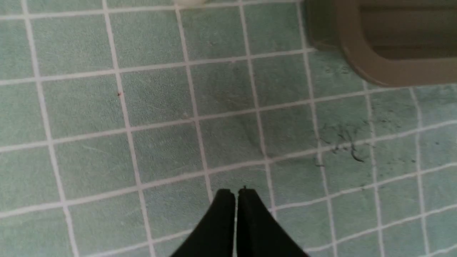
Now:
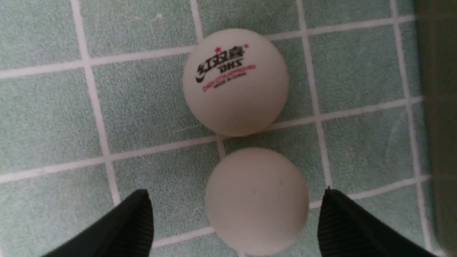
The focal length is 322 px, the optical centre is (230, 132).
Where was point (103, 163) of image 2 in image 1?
out of view
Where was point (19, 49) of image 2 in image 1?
out of view
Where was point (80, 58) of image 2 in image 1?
out of view
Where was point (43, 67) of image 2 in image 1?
out of view
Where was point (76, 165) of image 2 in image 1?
out of view
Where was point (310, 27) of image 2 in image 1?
out of view
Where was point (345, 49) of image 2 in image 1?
out of view
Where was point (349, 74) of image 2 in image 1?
out of view
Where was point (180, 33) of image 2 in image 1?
out of view
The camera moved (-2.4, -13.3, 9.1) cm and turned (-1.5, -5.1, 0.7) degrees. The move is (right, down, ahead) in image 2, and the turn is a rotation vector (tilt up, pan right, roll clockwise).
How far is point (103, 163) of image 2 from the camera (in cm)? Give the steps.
In image 1: out of view, so can't triangulate
Depth by eye ~ 13.3 cm
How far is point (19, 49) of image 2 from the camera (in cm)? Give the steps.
In image 1: out of view, so can't triangulate
Depth by eye ~ 12.6 cm
